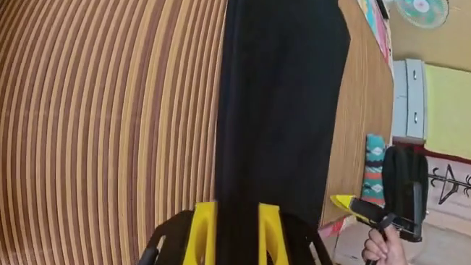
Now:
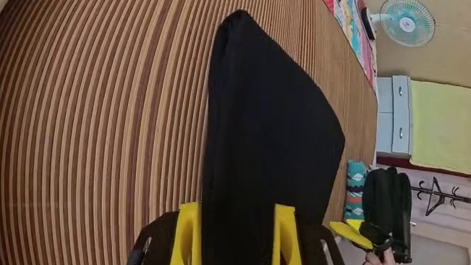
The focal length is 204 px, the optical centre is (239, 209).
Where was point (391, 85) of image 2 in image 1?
[405, 68]
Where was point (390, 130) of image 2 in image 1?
[405, 114]
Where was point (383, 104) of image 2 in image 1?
[398, 87]
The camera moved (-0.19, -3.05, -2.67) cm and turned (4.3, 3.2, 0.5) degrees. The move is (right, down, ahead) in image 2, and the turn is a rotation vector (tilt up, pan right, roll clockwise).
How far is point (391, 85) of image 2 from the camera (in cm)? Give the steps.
In image 1: (405, 68)
Lens distortion: too large to triangulate
Estimated depth ~ 161.3 cm
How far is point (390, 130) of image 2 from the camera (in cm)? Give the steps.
In image 1: (405, 114)
Lens distortion: too large to triangulate
Estimated depth ~ 173.5 cm
